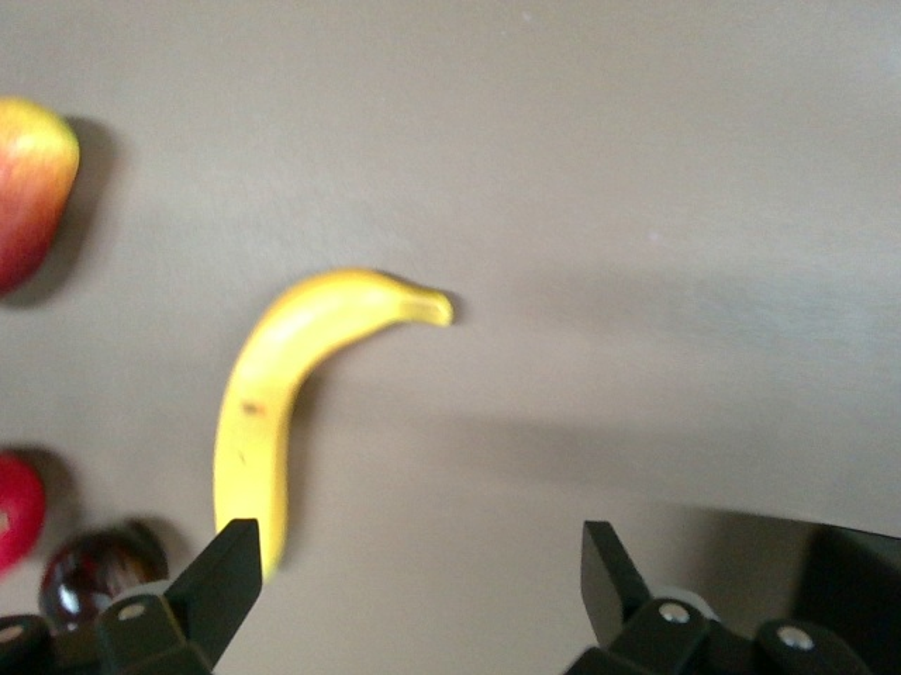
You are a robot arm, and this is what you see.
Check which is nearer my gripper tips — the banana or the dark round fruit near x=99, y=571. -> banana
How deep is the red round fruit near x=11, y=506 relative to the fingertips, in the gripper's pointing direction? [inches] Leave out the unit. -> 4.7
Which direction and how far sideways to align the fingertips with the red round fruit near x=11, y=506? [inches] -> left: 8.9
